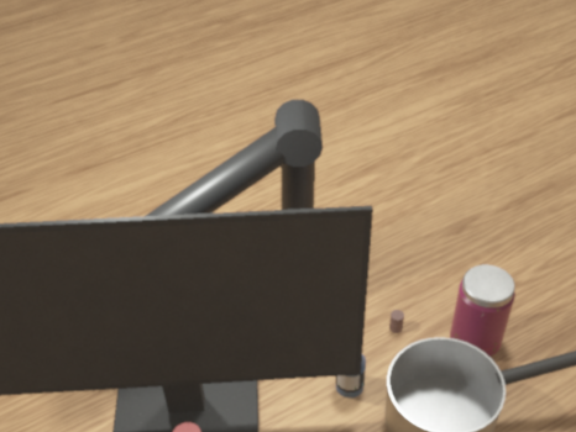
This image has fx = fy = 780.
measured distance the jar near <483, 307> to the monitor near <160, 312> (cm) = 49.2
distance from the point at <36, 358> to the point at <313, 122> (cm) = 49.9
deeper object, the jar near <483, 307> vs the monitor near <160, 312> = jar
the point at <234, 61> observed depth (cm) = 193.3
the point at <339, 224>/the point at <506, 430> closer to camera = point at <339, 224>
